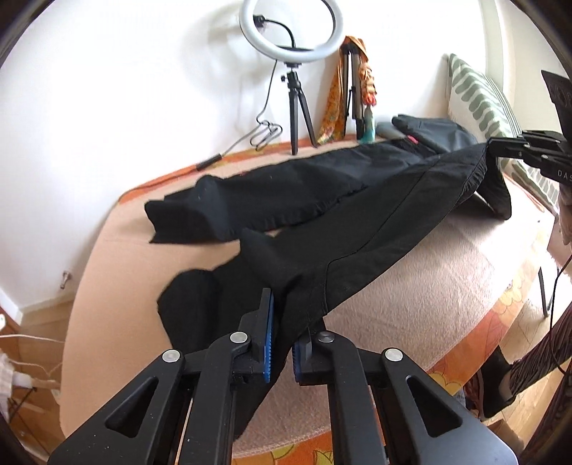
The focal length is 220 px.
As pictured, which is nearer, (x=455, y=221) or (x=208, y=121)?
(x=455, y=221)

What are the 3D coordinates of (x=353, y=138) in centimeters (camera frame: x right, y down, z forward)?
(21.8, -30.8, 60.0)

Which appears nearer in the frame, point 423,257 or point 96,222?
point 423,257

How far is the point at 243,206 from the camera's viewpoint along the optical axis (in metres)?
0.333

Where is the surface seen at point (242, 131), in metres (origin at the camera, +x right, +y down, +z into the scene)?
(-0.111, -0.291, 0.542)

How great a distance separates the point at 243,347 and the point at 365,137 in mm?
626

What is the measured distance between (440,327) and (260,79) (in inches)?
24.48

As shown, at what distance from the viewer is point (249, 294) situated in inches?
8.16

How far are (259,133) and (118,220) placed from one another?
42.8 centimetres

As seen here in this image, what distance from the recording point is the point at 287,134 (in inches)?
23.16

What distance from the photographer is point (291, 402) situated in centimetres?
14.0

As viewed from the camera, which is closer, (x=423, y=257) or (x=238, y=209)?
(x=423, y=257)

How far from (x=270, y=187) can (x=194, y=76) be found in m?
0.376

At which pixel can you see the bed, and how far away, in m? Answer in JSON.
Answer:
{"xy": [411, 286], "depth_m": 0.209}

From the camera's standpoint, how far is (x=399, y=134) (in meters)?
0.534

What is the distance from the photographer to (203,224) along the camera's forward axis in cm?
29.4

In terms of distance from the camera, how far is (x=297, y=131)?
0.476 m

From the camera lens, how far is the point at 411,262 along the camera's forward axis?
0.769 feet

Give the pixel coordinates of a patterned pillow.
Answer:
(479, 97)
